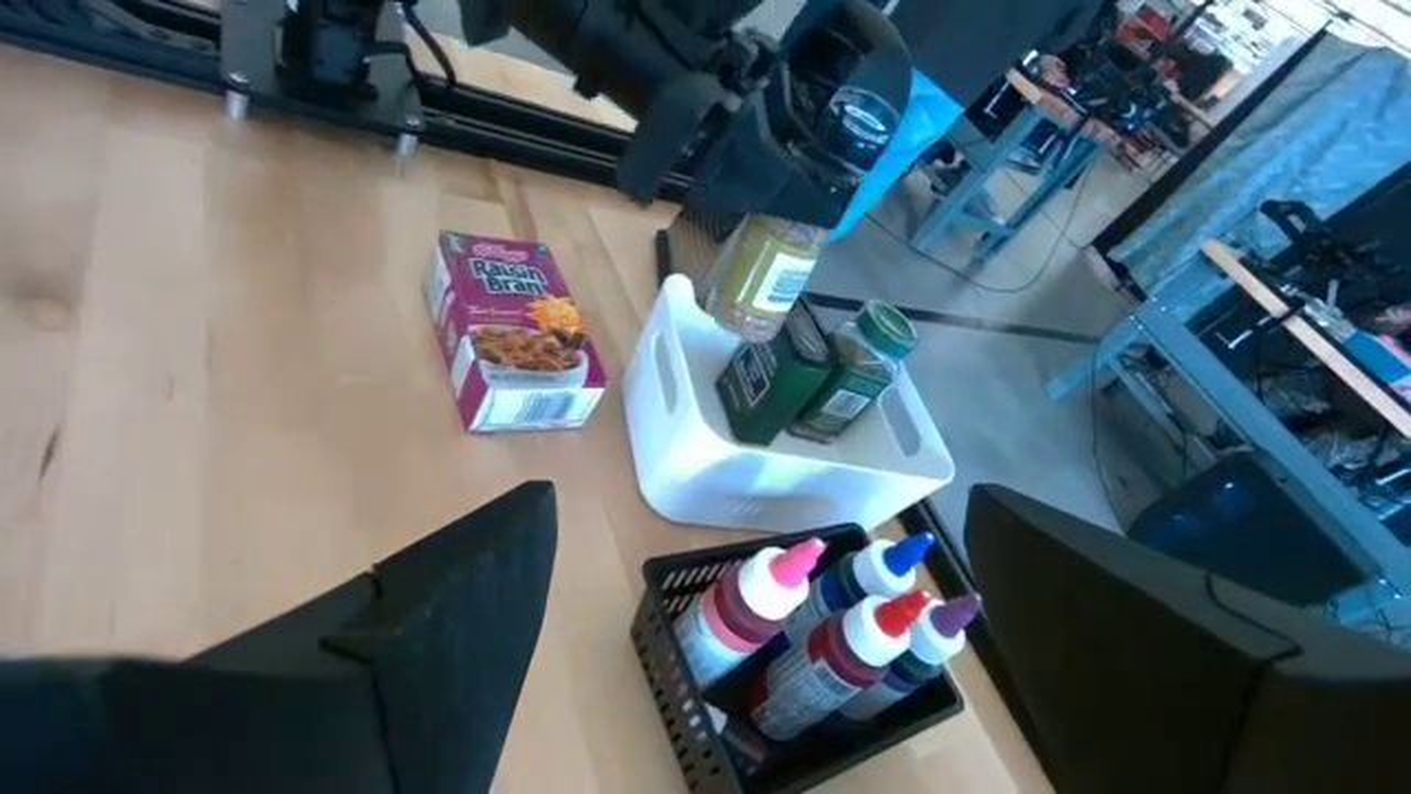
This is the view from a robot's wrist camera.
**need width of the jar seen at <759, 279>
(in meters) Return JSON.**
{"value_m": 0.049}

